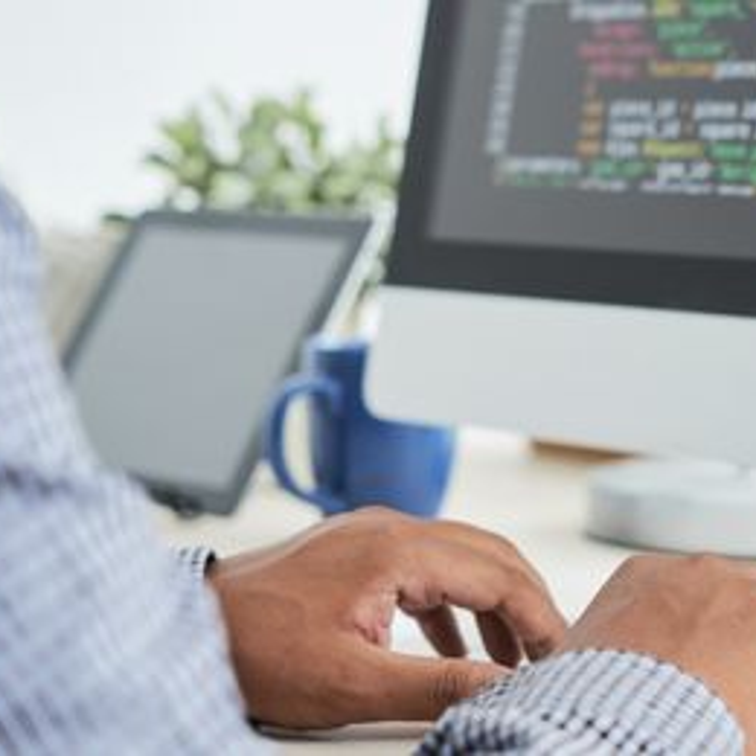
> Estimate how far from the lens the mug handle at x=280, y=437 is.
1.70 m
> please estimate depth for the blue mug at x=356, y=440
1.71 m
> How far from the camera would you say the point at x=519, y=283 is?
1.54 m
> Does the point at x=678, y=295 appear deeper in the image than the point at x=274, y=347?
no
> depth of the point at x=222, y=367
1.87 m
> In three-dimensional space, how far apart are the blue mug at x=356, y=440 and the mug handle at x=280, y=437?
0.05 m
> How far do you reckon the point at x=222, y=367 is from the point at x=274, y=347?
0.04 m
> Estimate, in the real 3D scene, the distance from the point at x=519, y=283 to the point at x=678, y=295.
0.12 m
